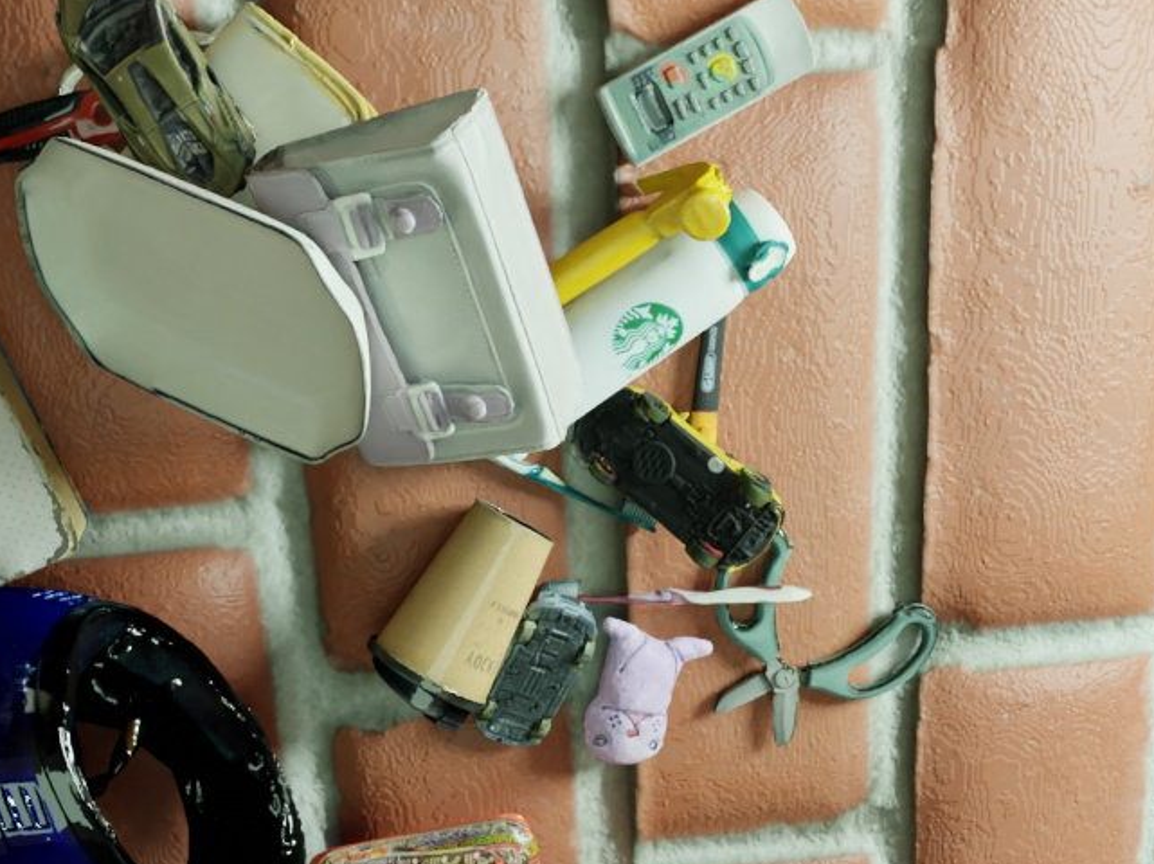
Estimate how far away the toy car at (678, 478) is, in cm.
110.3
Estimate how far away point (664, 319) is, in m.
1.026
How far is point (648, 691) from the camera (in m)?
1.146
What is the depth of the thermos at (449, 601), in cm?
111.4
